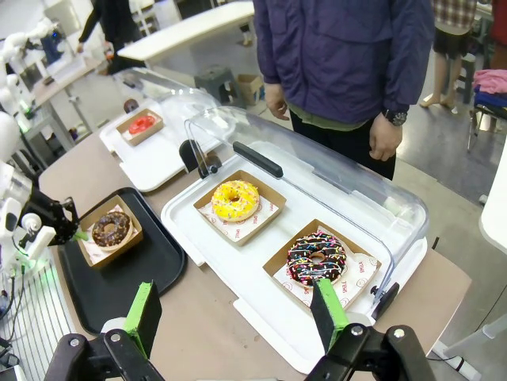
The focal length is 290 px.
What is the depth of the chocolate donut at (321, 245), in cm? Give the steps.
Real span: about 9.2 cm
Edges: (288, 269), (343, 249)
Span in pixels = sqrt((343 - 288)^2 + (269 - 249)^2) = 59 px
Distance from the camera = focal length * real span / span in pixels = 290 * 9.2 / 59 = 45.2 cm
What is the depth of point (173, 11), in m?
3.241
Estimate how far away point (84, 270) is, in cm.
55.1
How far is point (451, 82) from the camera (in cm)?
176.3
